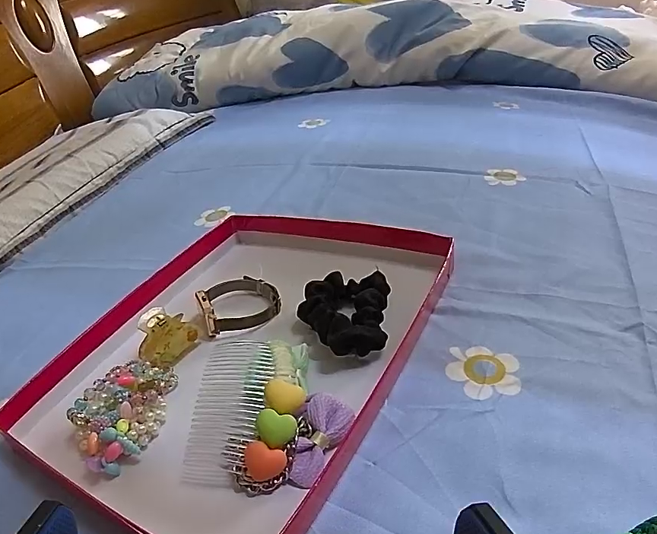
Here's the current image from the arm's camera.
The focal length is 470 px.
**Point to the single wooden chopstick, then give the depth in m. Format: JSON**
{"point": null, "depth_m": null}

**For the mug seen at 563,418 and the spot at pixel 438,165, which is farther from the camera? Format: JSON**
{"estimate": null}

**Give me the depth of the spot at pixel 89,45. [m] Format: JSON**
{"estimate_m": 1.07}

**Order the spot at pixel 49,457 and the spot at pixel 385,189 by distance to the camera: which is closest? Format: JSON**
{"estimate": "spot at pixel 49,457"}

